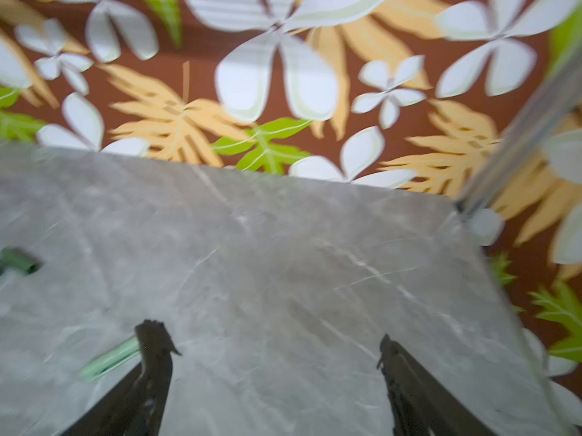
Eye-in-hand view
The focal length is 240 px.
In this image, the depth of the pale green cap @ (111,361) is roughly 25 cm.
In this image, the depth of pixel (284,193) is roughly 43 cm.
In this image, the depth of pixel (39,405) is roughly 22 cm.
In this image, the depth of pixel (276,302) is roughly 31 cm.
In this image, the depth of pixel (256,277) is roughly 33 cm.
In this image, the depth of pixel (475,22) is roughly 31 cm.
